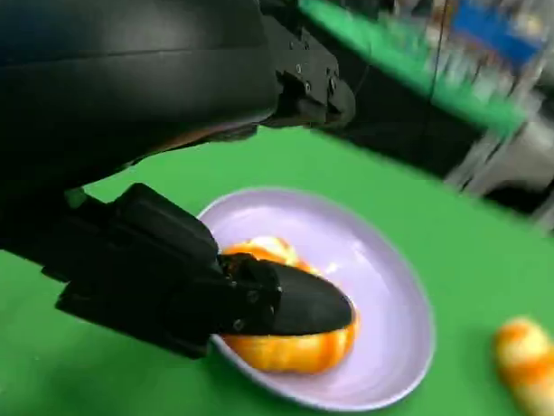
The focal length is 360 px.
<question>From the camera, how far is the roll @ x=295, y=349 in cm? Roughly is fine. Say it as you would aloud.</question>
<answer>twenty-one centimetres</answer>
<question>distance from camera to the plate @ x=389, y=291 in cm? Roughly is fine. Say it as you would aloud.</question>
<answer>thirty-two centimetres</answer>
